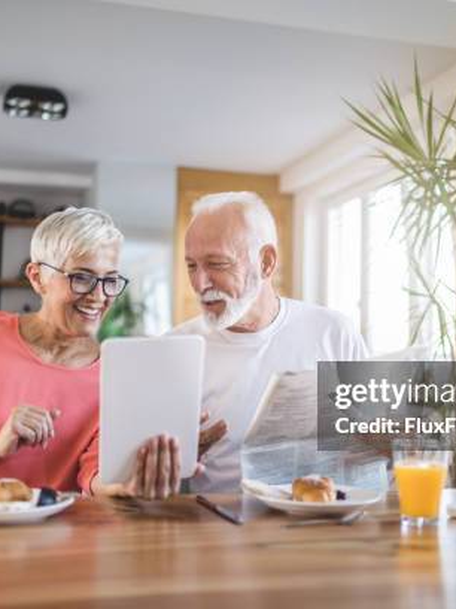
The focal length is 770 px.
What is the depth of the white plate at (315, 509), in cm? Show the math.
Edges: (243, 493), (382, 500)
Real span ≈ 22.8 cm
Span in the image = √((382 − 243)² + (500 − 493)²) = 139 px
Depth = focal length × real span ÷ span in the image = 770 × 22.8 ÷ 139 = 126.3 cm
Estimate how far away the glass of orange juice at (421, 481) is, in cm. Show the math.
Edges: (419, 437), (419, 526)
Real span ≈ 14.1 cm
Span in the image = 526 − 437 = 89 px
Depth = focal length × real span ÷ span in the image = 770 × 14.1 ÷ 89 = 122.0 cm
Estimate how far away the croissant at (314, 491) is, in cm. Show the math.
Edges: (291, 490), (337, 490)
Real span ≈ 7.7 cm
Span in the image = 337 − 291 = 46 px
Depth = focal length × real span ÷ span in the image = 770 × 7.7 ÷ 46 = 128.9 cm
